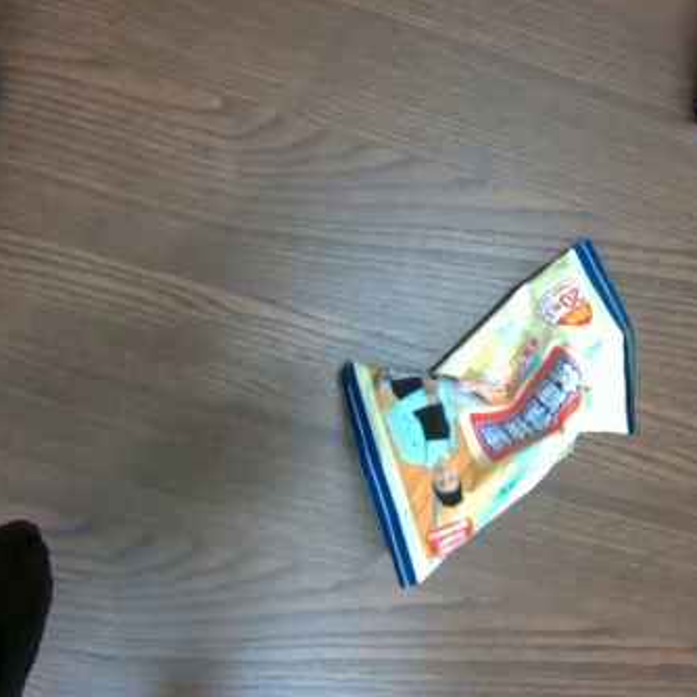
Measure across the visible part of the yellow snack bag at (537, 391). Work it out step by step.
True size ≈ 19.6 cm
Endpoints: (370, 481), (633, 341)
Apparent size = sqrt((633 - 370)^2 + (481 - 341)^2) = 298 px
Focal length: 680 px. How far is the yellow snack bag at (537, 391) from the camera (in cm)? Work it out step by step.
Distance = focal length * true size / apparent size = 680 * 19.6 / 298 = 44.7 cm
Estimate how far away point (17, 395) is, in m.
0.417
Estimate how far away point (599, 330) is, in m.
0.443
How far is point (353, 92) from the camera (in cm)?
45.9
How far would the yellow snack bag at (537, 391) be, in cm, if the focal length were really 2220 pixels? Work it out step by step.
Distance = focal length * true size / apparent size = 2220 * 19.6 / 298 = 146.0 cm
